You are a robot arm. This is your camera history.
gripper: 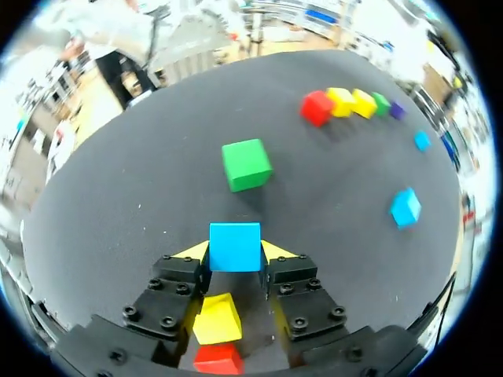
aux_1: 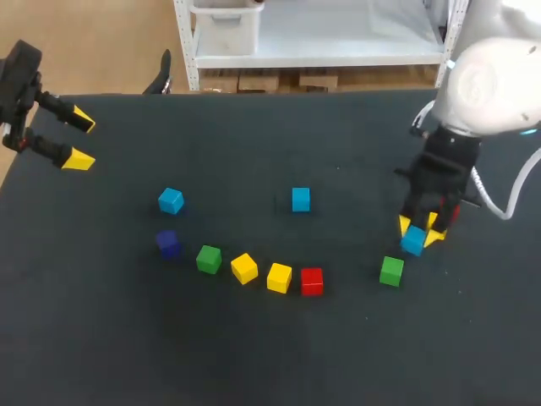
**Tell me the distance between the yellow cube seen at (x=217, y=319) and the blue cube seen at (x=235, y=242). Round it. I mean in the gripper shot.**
~6 centimetres

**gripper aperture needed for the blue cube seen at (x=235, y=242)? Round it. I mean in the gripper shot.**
~3 centimetres

